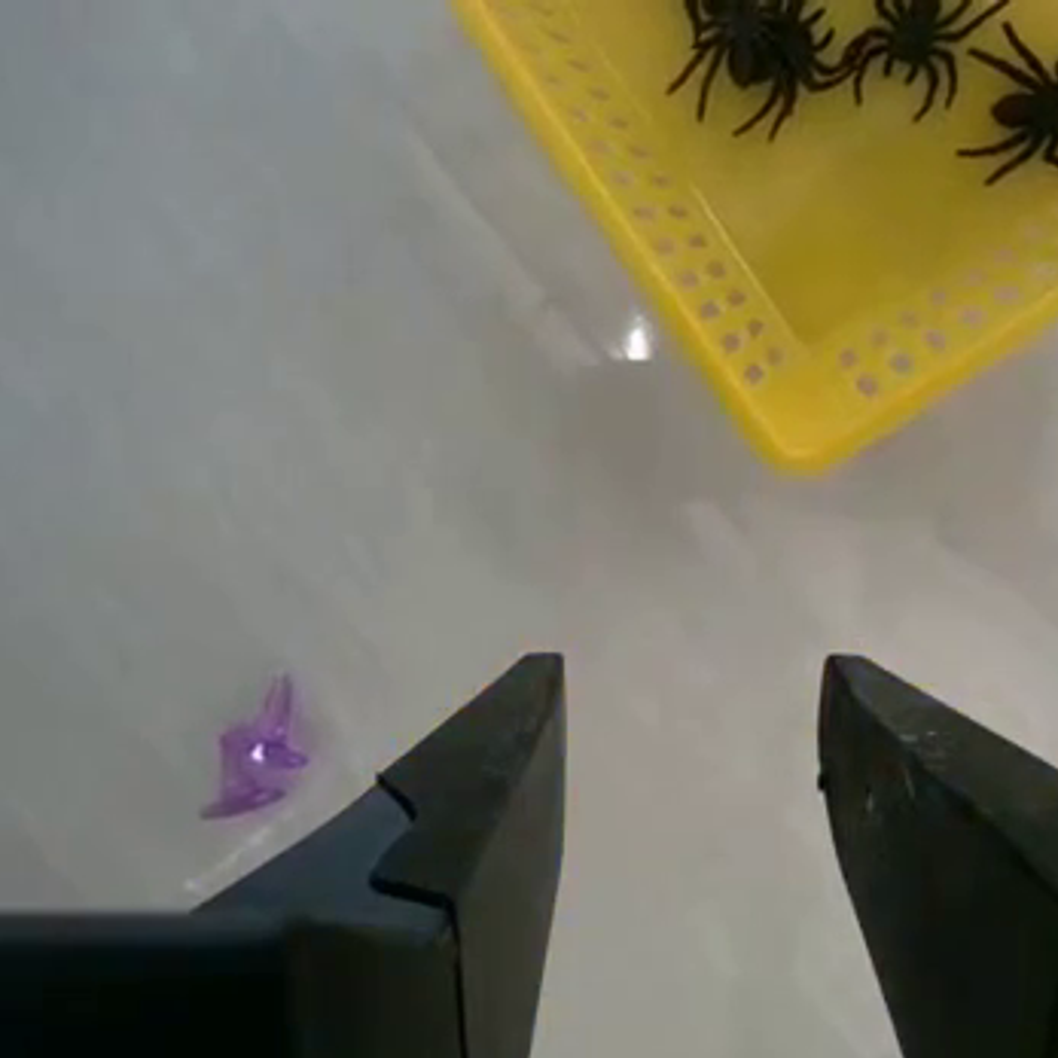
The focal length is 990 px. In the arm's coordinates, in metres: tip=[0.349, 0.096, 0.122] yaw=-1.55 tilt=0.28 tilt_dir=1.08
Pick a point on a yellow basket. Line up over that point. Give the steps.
Yellow basket: pixel (849, 272)
Going straight down, the gripper lands at: (803, 508)
Error right in the image ~ 0.008 m
Error up in the image ~ 0.052 m
Image right, in the arm's axes = (cos(yaw), sin(yaw)) = (cos(-1.55), sin(-1.55)) = (0.021, -1.000)
Image up, in the arm's axes = (-sin(yaw), cos(yaw)) = (1.000, 0.021)
Move = error right * image right + error up * image up = 0.008 * (0.021, -1.000) + 0.052 * (1.000, 0.021) = (0.052, -0.007) m
New position = tip + move = (0.349, 0.096) + (0.052, -0.007) = (0.401, 0.089) m
Distance to move = sqrt(0.052**2 + (-0.007)**2) = 0.052 m
Lined up before the move (within 0.02 m)? 0.052 >= 0.02, so no
